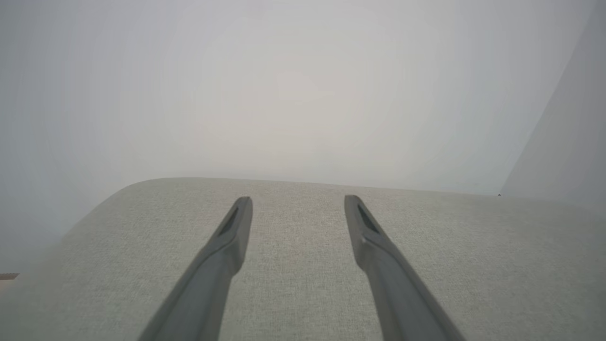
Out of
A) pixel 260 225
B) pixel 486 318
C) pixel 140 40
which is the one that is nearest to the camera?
pixel 486 318

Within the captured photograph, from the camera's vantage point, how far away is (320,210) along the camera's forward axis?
0.36 metres

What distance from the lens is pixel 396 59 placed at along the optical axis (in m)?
0.52

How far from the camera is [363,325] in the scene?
212mm

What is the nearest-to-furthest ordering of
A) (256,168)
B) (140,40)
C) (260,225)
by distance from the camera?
(260,225)
(140,40)
(256,168)

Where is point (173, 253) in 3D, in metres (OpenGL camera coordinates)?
(-0.153, -0.109, -0.274)

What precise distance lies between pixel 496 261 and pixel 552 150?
22.80 inches

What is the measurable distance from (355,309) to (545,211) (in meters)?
0.43

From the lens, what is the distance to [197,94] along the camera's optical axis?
1.703 ft

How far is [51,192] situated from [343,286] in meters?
0.79

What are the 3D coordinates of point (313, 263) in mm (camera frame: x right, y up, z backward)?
(14, -118, -271)

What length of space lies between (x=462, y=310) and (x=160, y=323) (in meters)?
0.28

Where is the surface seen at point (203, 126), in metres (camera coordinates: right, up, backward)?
(-0.234, 0.086, -0.553)

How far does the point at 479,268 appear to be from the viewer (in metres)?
0.27

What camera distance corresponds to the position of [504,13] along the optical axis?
49.1 centimetres

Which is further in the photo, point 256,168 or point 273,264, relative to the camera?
point 256,168

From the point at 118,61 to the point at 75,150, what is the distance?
0.26 meters

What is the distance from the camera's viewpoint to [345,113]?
570 mm

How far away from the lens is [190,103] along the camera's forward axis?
0.53 m

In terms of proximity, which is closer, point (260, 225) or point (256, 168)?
point (260, 225)

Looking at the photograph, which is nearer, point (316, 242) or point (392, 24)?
point (316, 242)

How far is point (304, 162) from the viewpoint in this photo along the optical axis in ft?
2.02

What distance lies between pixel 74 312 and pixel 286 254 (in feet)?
0.69
